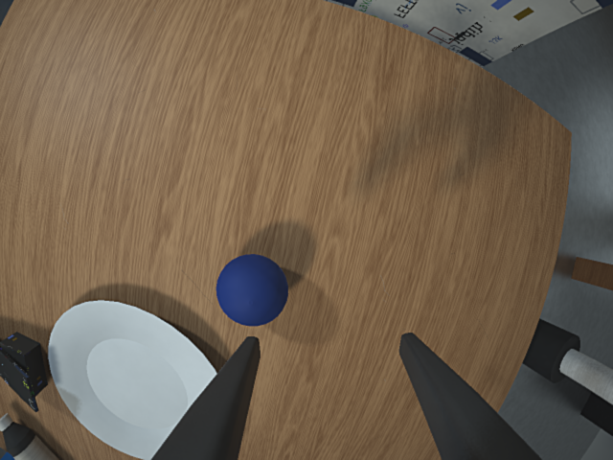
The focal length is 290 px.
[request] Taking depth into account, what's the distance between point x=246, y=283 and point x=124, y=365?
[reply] 18.1 centimetres
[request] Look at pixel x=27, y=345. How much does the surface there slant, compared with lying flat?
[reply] 90°
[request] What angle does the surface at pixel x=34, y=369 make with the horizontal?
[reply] 90°
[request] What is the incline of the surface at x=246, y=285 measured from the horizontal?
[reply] 25°
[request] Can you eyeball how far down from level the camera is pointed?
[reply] 80°
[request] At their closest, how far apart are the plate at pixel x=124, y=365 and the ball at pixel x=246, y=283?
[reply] 4.9 centimetres
